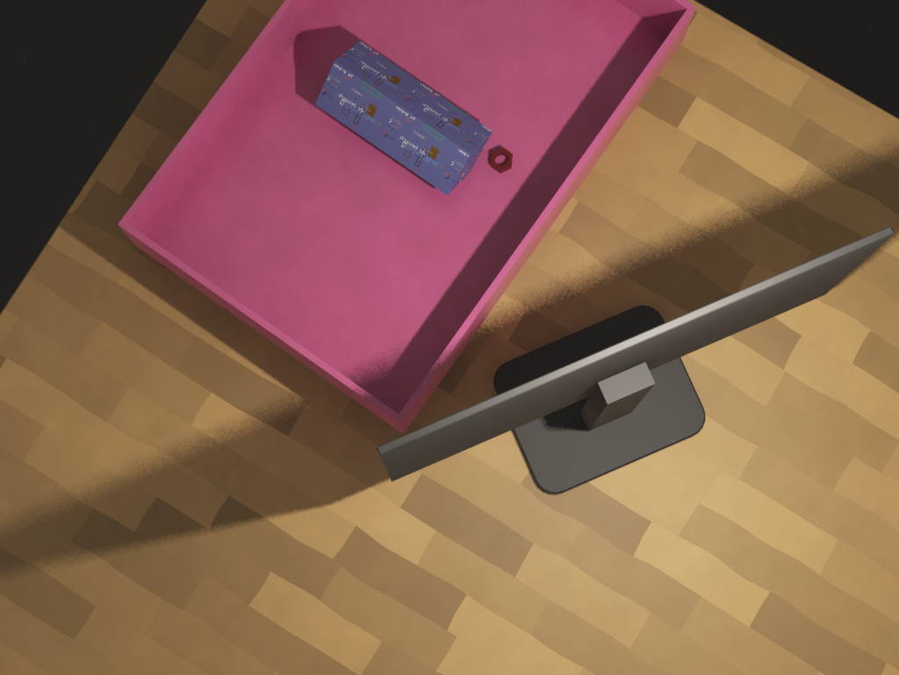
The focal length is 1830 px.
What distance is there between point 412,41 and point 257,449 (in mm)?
537

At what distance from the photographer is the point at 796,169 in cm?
223.7

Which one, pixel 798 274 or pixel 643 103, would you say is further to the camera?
pixel 643 103

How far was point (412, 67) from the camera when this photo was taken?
7.400 ft

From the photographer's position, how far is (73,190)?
117.67 inches

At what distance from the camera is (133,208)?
83.05 inches

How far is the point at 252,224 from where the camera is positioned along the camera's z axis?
2.226 m

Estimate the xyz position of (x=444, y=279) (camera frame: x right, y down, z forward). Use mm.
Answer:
(-6, -71, 2214)

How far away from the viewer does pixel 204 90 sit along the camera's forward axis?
2255mm

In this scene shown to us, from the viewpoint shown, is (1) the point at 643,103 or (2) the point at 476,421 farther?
(1) the point at 643,103

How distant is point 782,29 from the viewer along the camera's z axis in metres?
3.027

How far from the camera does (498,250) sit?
222.0 cm

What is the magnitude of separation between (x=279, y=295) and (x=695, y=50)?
596mm

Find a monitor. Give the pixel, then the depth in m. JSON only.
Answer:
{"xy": [614, 383], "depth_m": 1.915}

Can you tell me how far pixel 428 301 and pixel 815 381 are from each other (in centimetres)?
47.5

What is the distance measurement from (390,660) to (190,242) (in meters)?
0.558

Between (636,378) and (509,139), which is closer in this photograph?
(636,378)

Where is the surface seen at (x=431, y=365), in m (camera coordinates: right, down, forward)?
(-0.022, 0.033, 2.198)
